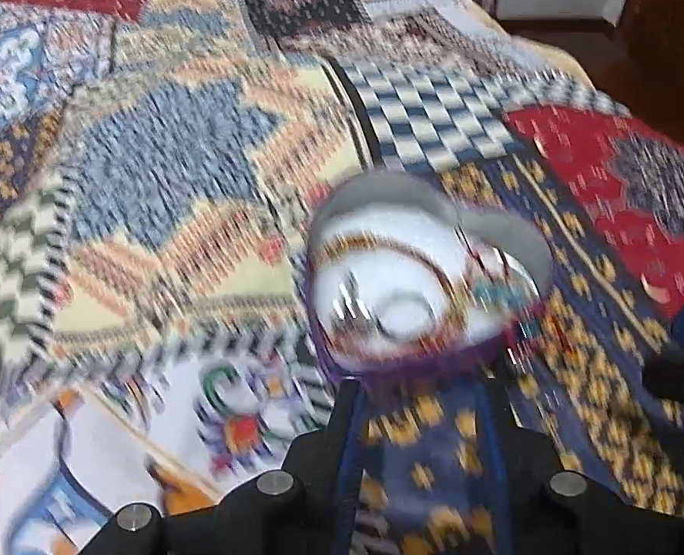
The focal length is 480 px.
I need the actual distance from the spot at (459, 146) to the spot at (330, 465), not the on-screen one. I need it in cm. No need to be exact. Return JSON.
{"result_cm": 22}
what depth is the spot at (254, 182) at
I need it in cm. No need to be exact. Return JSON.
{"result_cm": 24}
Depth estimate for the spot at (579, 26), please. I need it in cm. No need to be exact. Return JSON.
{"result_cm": 171}
